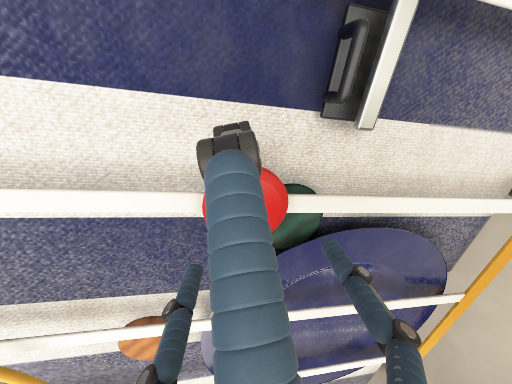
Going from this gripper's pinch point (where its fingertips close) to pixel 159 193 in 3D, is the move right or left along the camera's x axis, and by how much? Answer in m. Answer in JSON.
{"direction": "left", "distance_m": 0.092}

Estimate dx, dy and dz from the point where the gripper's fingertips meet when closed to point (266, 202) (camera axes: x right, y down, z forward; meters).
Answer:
(0.011, -0.017, 0.029)

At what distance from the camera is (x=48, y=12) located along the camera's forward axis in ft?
0.535

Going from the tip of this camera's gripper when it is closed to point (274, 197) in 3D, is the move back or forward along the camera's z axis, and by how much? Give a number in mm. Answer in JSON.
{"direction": "forward", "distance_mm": 31}

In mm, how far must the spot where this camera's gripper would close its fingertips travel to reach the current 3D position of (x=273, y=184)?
47

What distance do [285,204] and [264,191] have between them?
0.032m

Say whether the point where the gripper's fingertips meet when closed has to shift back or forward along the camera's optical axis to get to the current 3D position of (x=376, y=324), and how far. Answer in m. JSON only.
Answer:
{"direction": "back", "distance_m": 0.057}

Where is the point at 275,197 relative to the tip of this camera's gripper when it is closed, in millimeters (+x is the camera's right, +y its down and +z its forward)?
(20, -21, 31)

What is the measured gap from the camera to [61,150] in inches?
8.21

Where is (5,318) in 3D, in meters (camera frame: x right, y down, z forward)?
(-0.356, 0.180, 0.293)

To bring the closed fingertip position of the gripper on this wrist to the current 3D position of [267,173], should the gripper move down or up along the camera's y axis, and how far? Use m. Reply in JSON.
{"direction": "up", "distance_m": 0.045}

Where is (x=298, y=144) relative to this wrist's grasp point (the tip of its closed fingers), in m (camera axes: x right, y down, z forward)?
(0.053, -0.085, 0.076)

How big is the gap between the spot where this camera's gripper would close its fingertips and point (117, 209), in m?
0.134

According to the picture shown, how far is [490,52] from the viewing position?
0.240 m

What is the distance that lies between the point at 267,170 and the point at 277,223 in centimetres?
6.2

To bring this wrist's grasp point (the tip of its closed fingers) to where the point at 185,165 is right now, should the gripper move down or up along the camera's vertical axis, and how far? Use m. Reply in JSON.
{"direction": "up", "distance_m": 0.058}

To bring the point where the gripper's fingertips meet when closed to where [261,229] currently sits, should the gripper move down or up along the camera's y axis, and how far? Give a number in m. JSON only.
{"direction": "up", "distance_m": 0.018}

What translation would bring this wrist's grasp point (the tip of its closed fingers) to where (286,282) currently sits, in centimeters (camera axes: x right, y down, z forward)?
(5.0, 12.0, 16.0)

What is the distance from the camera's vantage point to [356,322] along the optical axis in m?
0.463

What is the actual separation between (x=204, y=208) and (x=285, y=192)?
83 millimetres
